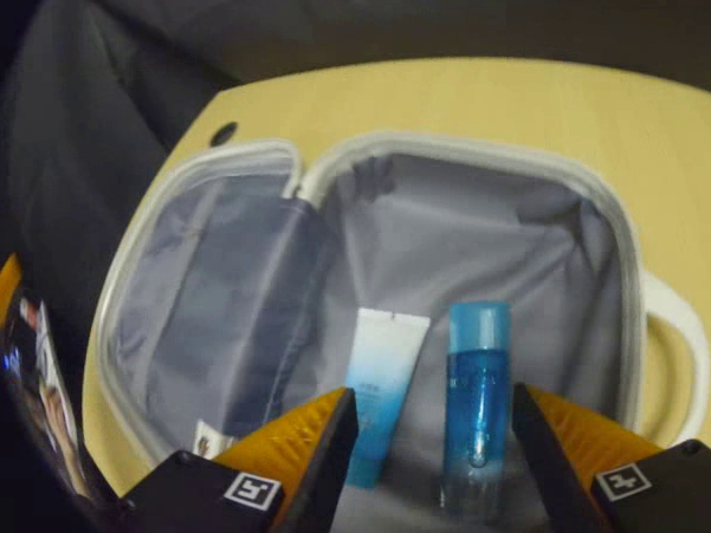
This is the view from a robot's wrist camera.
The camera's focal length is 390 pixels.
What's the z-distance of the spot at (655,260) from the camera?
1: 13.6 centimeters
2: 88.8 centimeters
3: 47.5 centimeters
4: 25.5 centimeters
4: 25.5 centimeters

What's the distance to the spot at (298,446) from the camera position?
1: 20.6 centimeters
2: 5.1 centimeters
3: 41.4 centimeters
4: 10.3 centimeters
4: 10.3 centimeters

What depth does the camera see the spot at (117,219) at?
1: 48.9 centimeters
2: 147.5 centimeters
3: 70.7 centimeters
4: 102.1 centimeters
3: 70.7 centimeters

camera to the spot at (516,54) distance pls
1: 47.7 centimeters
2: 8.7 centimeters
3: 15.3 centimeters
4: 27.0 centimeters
1: 47.7 centimeters

